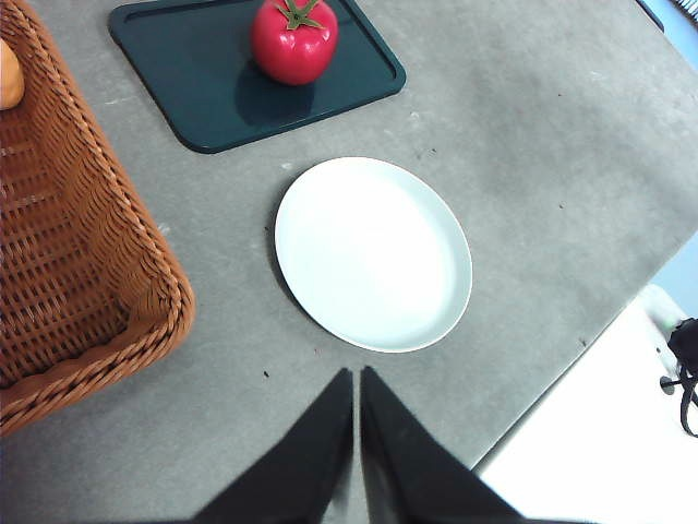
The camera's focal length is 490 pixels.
Looking at this photo, what's the depth of the spot at pixel x=146, y=179?
Answer: 39.8 centimeters
The spot at pixel x=106, y=397 — depth?
Answer: 32.5 centimeters
What's the distance from my viewpoint to the spot at pixel x=471, y=499?
Answer: 7.0 centimeters
The spot at pixel x=72, y=441 is it farther from camera than the spot at pixel x=630, y=426?
Answer: No
From where this photo was taken, how far away is the spot at pixel x=249, y=102?
Answer: 46.6 centimeters
What depth does the camera see the spot at pixel x=441, y=176 at?
Answer: 52.6 centimeters
